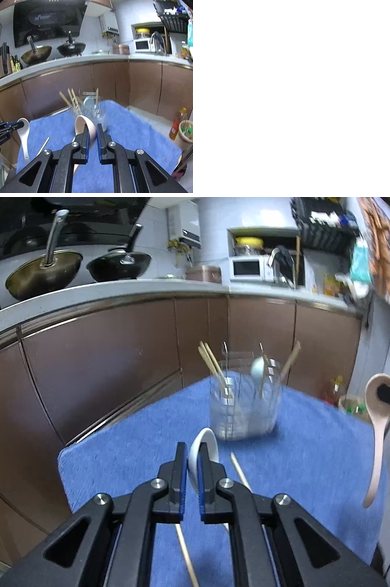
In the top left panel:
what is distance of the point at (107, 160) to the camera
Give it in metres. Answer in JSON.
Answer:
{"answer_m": 0.059}
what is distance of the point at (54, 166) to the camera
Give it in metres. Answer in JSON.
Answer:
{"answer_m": 0.052}
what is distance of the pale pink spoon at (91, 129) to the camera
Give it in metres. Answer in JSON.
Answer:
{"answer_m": 0.109}
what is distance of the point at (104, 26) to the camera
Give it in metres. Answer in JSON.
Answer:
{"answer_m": 1.266}
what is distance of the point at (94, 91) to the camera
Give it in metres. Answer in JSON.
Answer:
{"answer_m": 0.845}
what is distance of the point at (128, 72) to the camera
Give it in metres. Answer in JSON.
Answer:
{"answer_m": 1.127}
